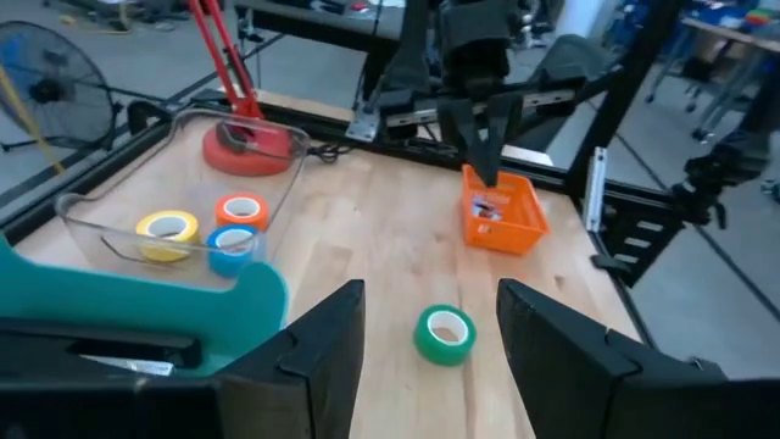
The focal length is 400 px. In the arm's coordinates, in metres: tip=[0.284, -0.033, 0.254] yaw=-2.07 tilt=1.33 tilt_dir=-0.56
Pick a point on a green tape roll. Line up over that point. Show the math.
Green tape roll: at (445, 335)
Where the gripper would land: below the picture
Offset right in the picture ≈ 0.093 m
Offset up in the picture ≈ 0.189 m
Picture right, in the arm's axes = (cos(yaw), sin(yaw)) = (cos(-2.07), sin(-2.07)) = (-0.479, -0.878)
Picture up, in the arm's axes = (-sin(yaw), cos(yaw)) = (0.878, -0.479)
Move = offset right * picture right + offset up * picture up = 0.093 * (-0.479, -0.878) + 0.189 * (0.878, -0.479) = (0.121, -0.172) m
Goal = tip + move = (0.284, -0.033) + (0.121, -0.172) = (0.405, -0.205) m
Length of the move = sqrt(0.121^2 + (-0.172)^2) = 0.210 m
Lined up already (within 0.02 m)? 0.210 >= 0.02, so no
